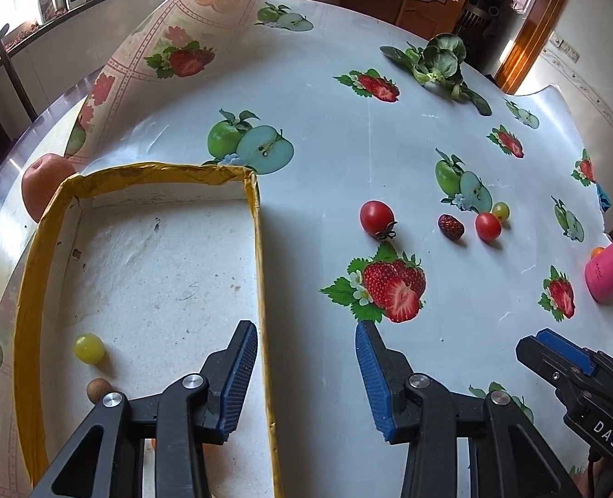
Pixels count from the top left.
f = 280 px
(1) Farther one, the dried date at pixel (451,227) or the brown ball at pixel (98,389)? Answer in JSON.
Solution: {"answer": "dried date"}
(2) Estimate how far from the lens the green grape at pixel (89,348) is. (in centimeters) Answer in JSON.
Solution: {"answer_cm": 14.6}
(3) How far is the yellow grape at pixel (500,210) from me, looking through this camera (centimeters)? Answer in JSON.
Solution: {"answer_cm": 27.4}
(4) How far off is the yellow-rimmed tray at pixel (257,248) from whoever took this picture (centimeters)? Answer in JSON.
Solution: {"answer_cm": 18.0}
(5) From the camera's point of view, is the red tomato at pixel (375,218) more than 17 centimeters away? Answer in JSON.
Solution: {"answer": true}
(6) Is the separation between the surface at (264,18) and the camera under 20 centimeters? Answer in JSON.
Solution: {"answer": false}
